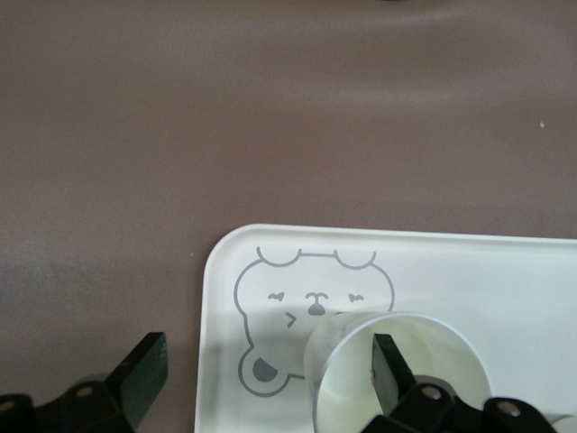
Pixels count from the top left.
wrist-cam fingertip alignment to the tray seen at (505, 271)	15.9 centimetres right and 2.0 centimetres up
